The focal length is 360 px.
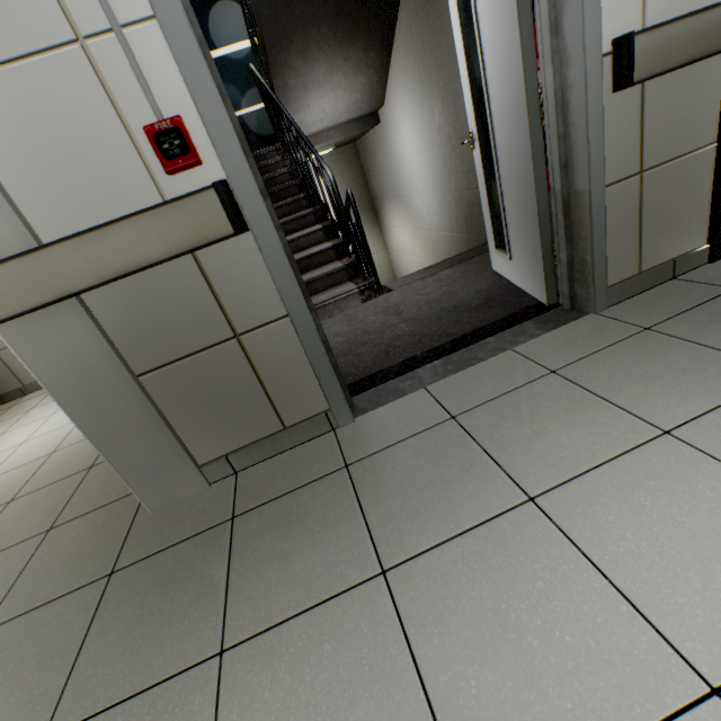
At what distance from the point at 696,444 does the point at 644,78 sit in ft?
4.85

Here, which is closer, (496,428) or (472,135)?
(496,428)

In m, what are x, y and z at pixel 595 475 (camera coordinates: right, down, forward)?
(0.72, 0.36, 1.11)

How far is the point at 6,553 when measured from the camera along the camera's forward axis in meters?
1.75

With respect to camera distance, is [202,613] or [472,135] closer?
[202,613]

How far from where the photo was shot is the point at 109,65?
110 centimetres

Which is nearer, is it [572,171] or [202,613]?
[202,613]

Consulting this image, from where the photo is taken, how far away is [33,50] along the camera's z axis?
105 centimetres

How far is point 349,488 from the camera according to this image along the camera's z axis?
1396 millimetres

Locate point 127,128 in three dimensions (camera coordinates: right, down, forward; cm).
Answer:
(-75, -75, 117)

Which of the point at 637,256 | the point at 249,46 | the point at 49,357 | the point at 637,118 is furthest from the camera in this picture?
the point at 249,46

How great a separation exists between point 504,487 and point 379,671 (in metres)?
0.63

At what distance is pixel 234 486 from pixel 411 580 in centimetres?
95

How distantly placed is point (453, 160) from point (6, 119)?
12.9 ft

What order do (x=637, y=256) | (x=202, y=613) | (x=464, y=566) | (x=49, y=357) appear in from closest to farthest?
(x=464, y=566), (x=202, y=613), (x=49, y=357), (x=637, y=256)

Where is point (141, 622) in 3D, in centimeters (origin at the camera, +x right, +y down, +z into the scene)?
(-72, 86, 118)

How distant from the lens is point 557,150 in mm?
1676

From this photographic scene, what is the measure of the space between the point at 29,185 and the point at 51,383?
688mm

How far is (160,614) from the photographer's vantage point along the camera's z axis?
3.88ft

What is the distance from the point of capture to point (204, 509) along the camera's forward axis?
5.12 ft

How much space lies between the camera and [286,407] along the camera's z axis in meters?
1.67

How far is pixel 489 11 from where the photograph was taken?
70.0 inches

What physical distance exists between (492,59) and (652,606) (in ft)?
7.84
